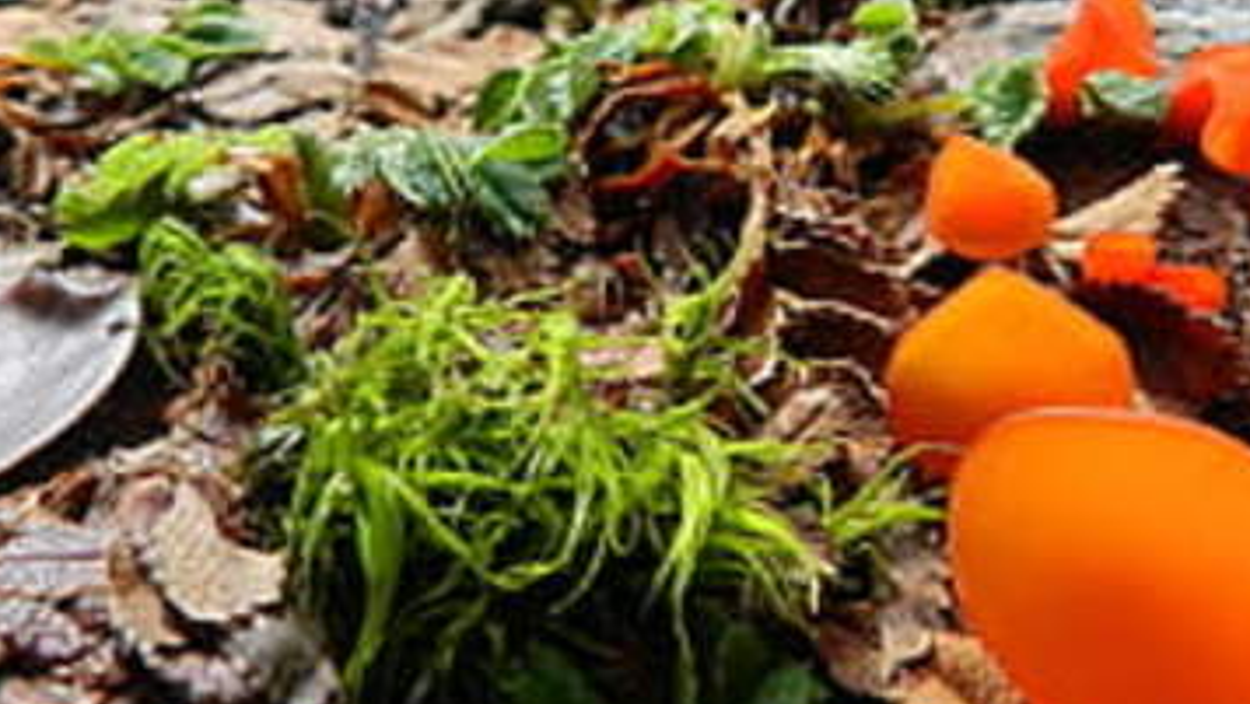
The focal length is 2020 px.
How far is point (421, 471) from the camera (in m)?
0.093
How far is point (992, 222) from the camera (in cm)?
11.3
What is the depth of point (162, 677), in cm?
9.0
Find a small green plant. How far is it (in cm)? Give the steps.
Position in the image: (526, 492)
Endpoints: (274, 492), (800, 499)
Apparent span = √((800 − 274)² + (499 − 492)²) = 526 px
Physical span ≈ 2.5 cm
Depth = focal length × physical span ÷ apparent span = 2020 × 2.5 ÷ 526 = 9.6 cm
